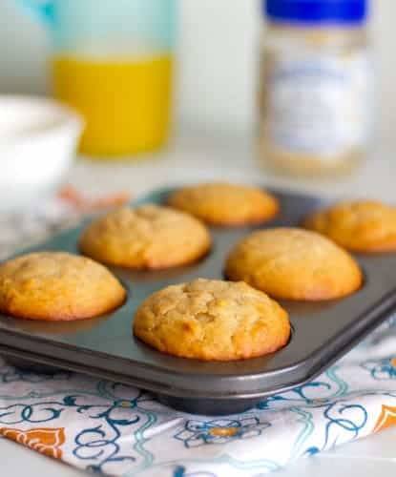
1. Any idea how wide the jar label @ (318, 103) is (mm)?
Around 76 mm, I'd say.
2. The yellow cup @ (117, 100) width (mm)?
About 96 mm across.
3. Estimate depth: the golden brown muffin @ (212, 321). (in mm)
Maybe 690 mm.
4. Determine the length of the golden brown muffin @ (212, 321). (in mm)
It's about 73 mm long.
